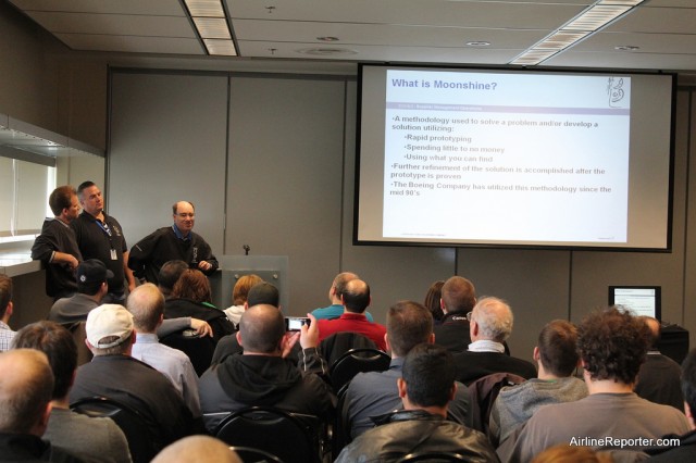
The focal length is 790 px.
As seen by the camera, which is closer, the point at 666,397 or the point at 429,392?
the point at 429,392

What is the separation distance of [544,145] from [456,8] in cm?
264

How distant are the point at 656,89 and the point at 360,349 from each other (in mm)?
5069

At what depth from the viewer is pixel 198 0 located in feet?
17.8

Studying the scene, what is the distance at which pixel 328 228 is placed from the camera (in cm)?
825

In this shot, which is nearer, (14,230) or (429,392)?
(429,392)

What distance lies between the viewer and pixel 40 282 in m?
7.57

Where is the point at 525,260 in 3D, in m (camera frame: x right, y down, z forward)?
(1.87, 0.30, 8.36)

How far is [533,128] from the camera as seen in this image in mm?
7672

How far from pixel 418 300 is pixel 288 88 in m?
2.57

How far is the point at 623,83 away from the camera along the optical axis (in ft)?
25.1

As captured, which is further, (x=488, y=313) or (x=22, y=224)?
(x=22, y=224)

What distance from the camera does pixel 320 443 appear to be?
330 centimetres

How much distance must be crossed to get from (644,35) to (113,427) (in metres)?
5.31

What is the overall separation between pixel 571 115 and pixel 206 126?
3.63m

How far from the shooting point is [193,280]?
15.6 ft

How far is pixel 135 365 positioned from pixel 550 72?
5.76 meters

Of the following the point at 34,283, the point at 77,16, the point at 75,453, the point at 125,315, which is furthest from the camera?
the point at 34,283

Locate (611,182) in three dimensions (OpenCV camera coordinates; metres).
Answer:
(2.56, -0.48, 7.70)

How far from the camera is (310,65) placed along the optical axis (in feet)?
25.4

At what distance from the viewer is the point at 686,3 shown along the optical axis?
16.9 ft

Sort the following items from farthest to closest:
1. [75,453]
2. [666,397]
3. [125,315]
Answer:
[666,397] → [125,315] → [75,453]

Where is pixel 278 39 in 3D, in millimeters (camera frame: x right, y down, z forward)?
(-576, -1601, 6617)
